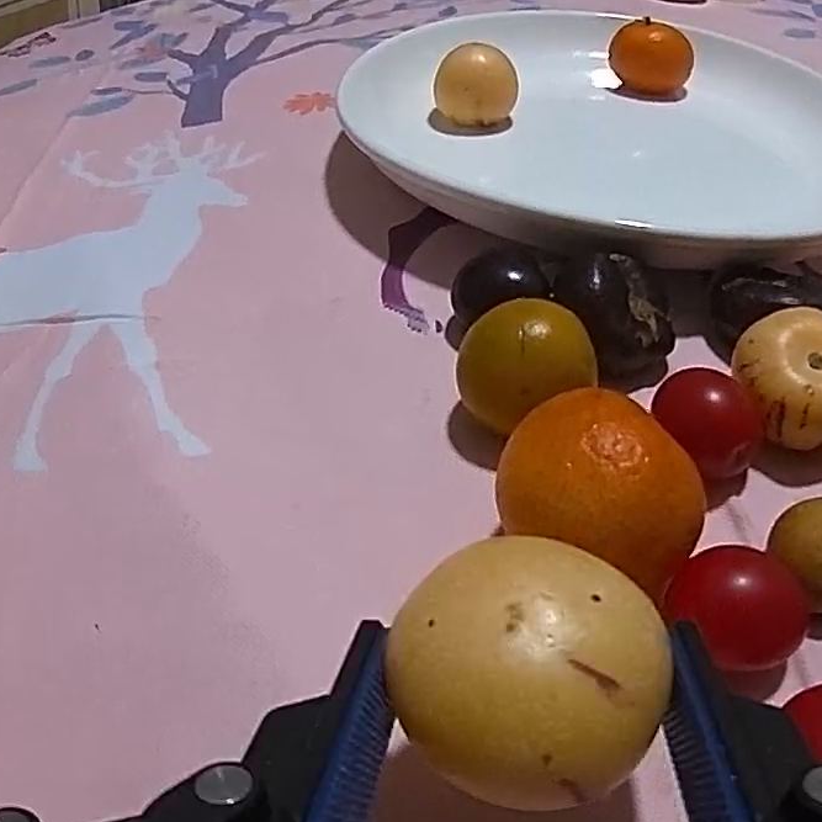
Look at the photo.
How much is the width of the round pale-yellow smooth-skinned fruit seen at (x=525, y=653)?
~4 cm
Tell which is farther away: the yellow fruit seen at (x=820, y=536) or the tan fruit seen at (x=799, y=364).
the tan fruit
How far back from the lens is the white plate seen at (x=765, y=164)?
~33 cm
